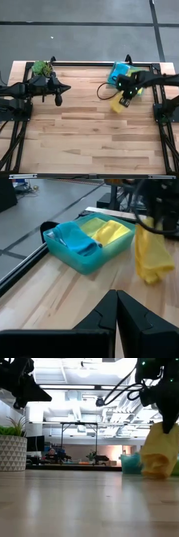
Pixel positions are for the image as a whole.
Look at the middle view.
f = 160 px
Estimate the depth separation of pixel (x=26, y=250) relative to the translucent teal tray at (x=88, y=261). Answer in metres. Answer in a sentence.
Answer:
With the translucent teal tray at (x=88, y=261) set to zero depth, pixel (x=26, y=250) sits at 1.78 metres.
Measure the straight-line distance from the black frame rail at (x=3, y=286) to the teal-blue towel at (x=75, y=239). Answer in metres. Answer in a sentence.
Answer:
The segment joining the black frame rail at (x=3, y=286) and the teal-blue towel at (x=75, y=239) has a length of 0.22 metres.
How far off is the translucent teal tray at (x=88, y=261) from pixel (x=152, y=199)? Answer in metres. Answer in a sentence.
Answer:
Measured point to point, pixel (x=152, y=199) and the translucent teal tray at (x=88, y=261) are 0.20 metres apart.
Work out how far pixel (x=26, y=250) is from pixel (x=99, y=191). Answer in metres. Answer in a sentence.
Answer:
Pixel (x=26, y=250) and pixel (x=99, y=191) are 3.07 metres apart.
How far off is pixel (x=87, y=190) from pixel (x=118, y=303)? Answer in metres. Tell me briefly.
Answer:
Straight-line distance, pixel (x=118, y=303) to pixel (x=87, y=190): 4.81 metres.
